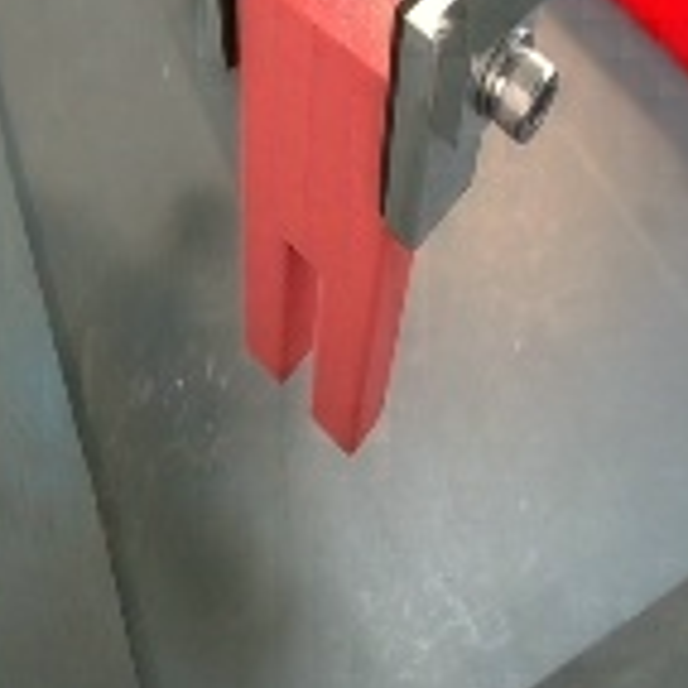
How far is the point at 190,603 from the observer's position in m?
0.263

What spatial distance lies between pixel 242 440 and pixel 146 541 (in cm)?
4.5

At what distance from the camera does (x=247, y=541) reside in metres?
0.274

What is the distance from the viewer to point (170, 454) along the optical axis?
0.933 feet

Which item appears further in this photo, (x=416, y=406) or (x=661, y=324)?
(x=661, y=324)

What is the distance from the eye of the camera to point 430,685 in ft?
0.850

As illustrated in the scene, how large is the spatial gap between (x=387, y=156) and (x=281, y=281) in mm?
60

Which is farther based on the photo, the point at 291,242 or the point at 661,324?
the point at 661,324

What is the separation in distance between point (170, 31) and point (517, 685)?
0.912ft

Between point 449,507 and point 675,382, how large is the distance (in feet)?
0.345

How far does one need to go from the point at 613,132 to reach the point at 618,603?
177 millimetres

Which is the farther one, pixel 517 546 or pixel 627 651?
pixel 517 546

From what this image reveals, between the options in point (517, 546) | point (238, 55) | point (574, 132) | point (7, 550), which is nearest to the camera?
point (238, 55)

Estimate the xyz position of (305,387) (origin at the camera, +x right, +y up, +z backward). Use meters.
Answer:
(-0.016, -0.012, -0.300)

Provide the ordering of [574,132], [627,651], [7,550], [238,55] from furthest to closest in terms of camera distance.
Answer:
1. [574,132]
2. [627,651]
3. [7,550]
4. [238,55]

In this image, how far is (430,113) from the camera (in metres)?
0.111

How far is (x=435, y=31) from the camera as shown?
10.3cm

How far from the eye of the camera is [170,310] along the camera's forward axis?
0.309 meters

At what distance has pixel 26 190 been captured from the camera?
328mm

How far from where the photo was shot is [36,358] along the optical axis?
27.3 centimetres

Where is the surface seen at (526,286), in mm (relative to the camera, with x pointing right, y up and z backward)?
(78, 19, -327)

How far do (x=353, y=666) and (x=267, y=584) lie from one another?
36 mm

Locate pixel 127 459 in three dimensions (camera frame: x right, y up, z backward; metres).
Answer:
(-0.082, -0.032, -0.282)
